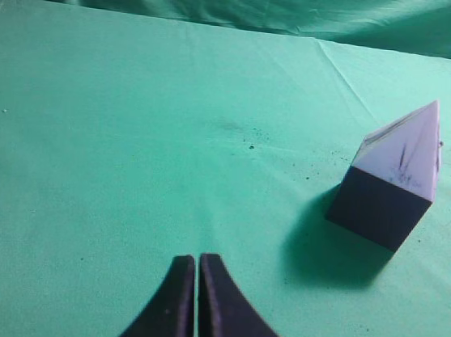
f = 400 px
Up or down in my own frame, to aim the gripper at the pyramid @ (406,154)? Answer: Down.
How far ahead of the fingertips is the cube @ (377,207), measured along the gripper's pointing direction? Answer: ~18.9 centimetres.
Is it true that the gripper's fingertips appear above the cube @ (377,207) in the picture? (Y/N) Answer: N.
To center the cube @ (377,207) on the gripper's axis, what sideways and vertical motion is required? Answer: Right 14.4 centimetres; down 6.1 centimetres.
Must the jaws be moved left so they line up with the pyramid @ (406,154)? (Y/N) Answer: N.
